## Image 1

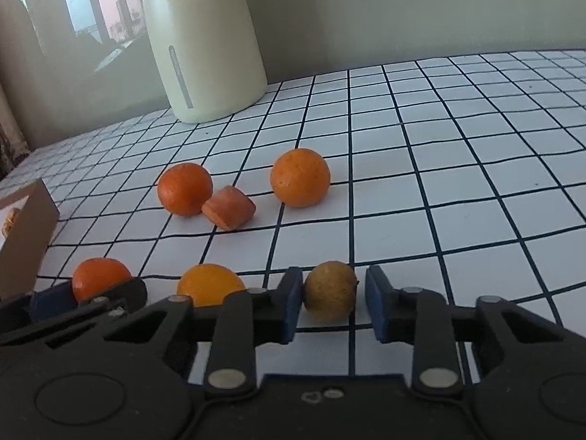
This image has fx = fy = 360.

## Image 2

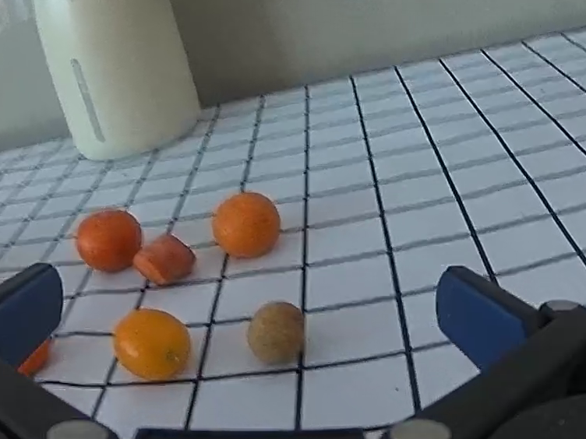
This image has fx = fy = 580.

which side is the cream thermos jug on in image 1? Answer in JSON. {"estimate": "left"}
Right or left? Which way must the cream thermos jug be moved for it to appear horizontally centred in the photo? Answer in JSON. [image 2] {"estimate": "right"}
